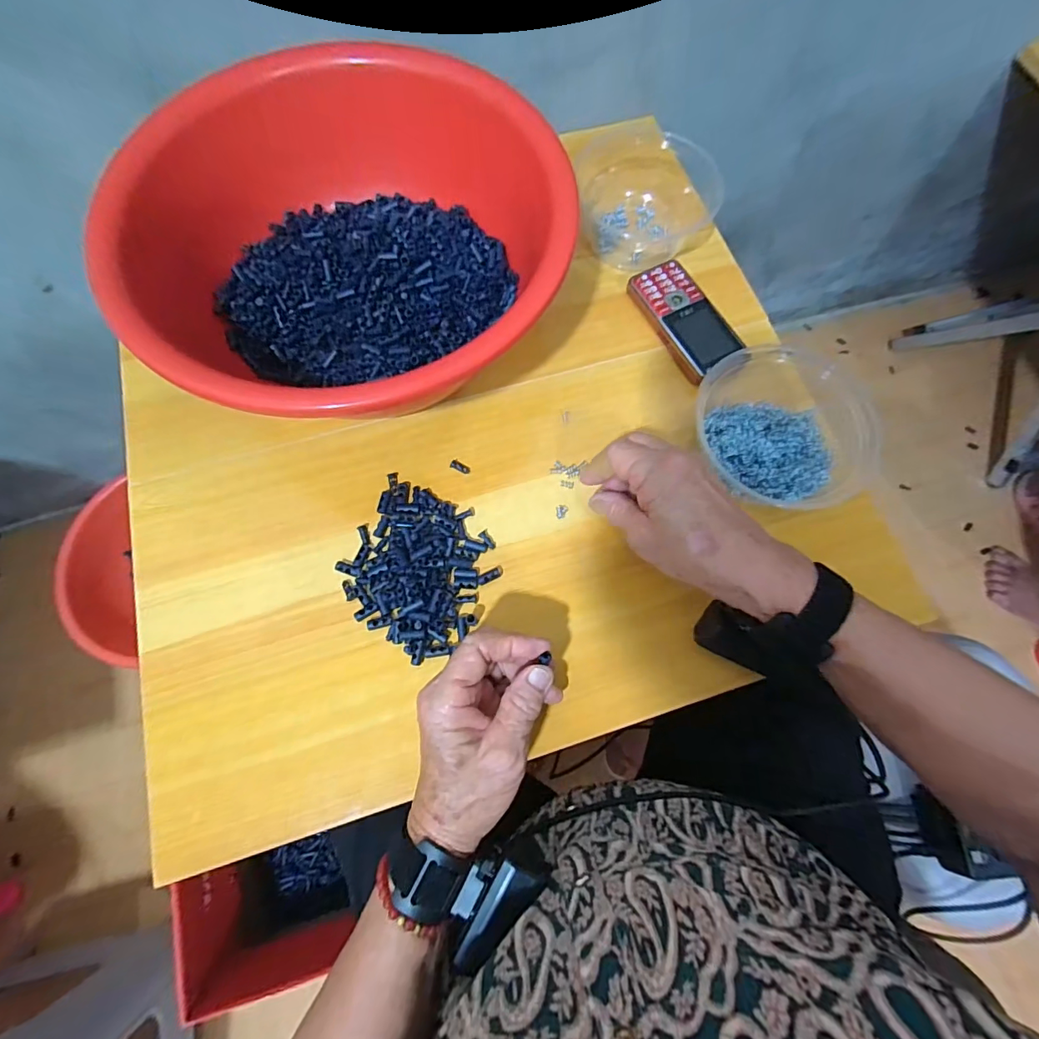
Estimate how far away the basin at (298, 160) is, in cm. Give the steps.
Opposite edges: (85, 228), (580, 228)
True size ~ 41.7 cm
Apparent size = 580 - 85 = 495 px
Focal length ~ 480 px
Distance = focal length * true size / apparent size = 480 * 41.7 / 495 = 40.4 cm
